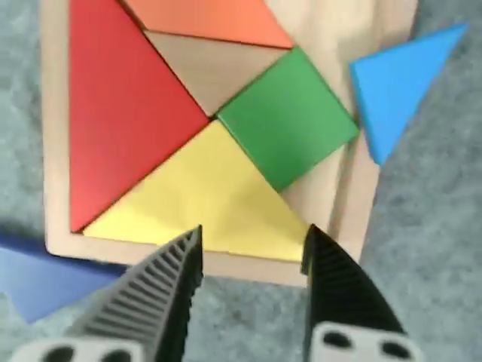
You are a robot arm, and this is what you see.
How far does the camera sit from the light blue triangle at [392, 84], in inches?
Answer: about 4.3 inches
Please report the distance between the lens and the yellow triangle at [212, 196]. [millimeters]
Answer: about 131 millimeters
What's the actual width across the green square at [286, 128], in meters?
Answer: about 0.037 meters
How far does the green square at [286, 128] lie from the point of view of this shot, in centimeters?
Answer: about 12.2 centimeters
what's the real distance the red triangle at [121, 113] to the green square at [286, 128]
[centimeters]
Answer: about 6.0 centimeters
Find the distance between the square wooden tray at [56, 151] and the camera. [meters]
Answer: about 0.128 meters
